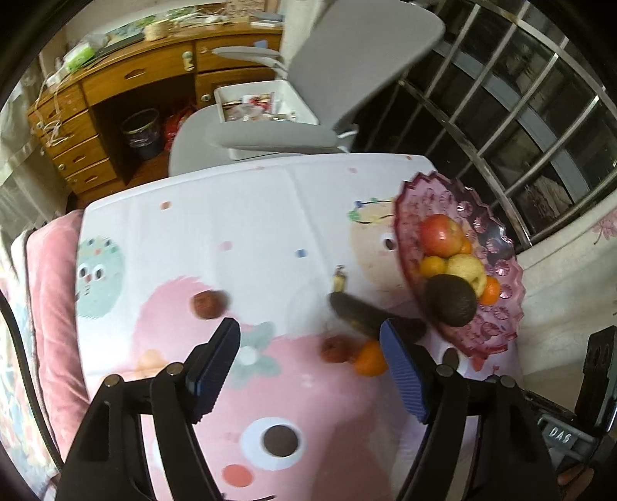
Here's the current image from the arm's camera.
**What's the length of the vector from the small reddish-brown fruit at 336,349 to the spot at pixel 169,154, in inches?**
54.4 in.

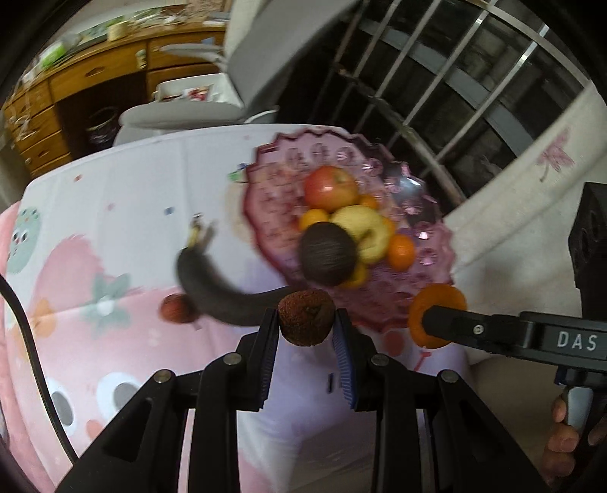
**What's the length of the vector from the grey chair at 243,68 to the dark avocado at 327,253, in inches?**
25.9 in.

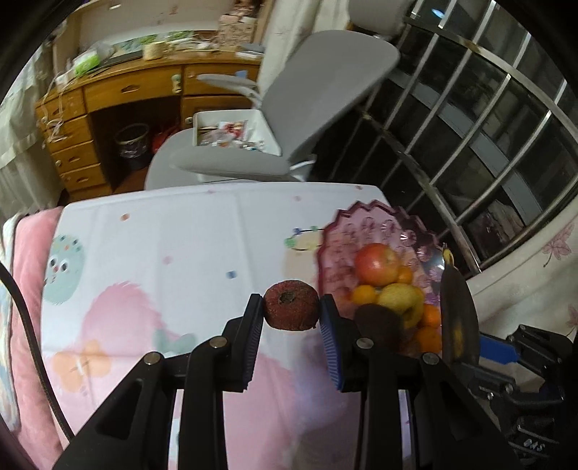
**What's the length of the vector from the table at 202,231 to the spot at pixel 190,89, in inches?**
32.7 in.

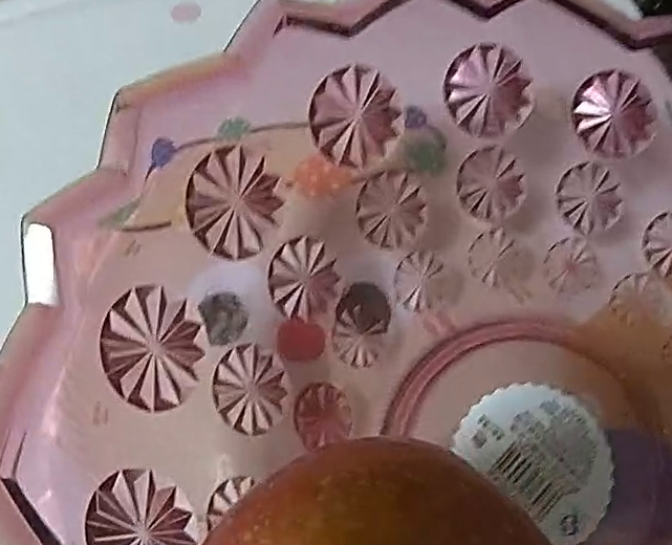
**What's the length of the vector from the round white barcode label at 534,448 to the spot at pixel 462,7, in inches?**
5.3 in.

